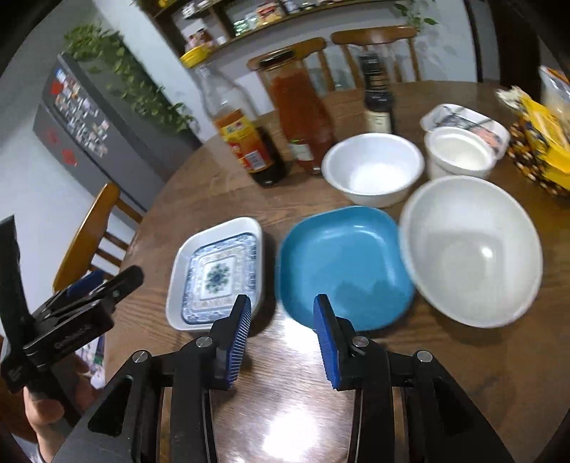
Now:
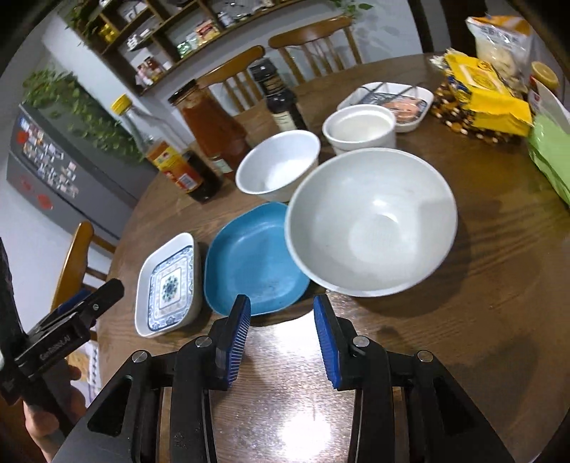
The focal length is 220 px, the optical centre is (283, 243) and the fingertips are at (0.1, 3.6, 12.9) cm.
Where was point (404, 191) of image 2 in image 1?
[496, 227]
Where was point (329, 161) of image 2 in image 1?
[439, 179]
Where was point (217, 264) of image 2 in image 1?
[291, 263]
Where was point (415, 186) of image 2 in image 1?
[506, 224]
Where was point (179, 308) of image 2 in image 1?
[229, 304]
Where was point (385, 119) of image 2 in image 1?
[481, 150]
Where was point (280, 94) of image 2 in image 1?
[384, 94]
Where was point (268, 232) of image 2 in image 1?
[354, 237]
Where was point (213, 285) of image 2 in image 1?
[286, 286]
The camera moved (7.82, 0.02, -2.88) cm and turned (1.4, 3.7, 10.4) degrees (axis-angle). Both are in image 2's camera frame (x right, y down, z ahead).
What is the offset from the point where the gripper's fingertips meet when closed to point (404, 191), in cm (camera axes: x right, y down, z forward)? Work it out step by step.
In image 1: (496, 227)
Lens distortion: too large to triangulate
Depth ≈ 18.3 cm
Right of the camera ≈ 11.6 cm
Down from the camera ≈ -5.0 cm
Offset = (right, down, depth) − fingertips = (11.6, -5.0, 18.3) − (0.1, 3.6, 12.9) = (11.5, -8.6, 5.4) cm
Between the fingers? no
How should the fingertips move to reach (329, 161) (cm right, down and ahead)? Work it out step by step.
In image 1: (439, 179)
Lens distortion: too large to triangulate
Depth ≈ 20.0 cm
Right of the camera ≈ 4.5 cm
Down from the camera ≈ -8.0 cm
Offset = (right, down, depth) − fingertips = (4.5, -8.0, 20.0) − (0.1, 3.6, 12.9) = (4.4, -11.6, 7.1) cm
Between the fingers? no
